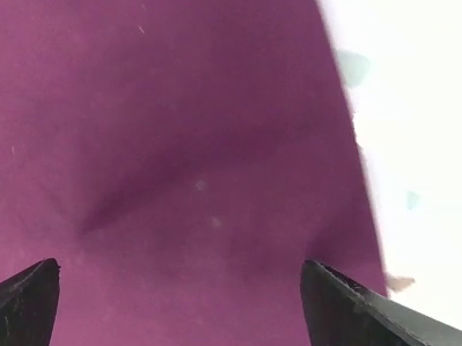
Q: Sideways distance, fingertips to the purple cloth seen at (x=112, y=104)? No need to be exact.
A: Left 20 mm.
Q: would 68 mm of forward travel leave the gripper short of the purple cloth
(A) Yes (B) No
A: (B) No
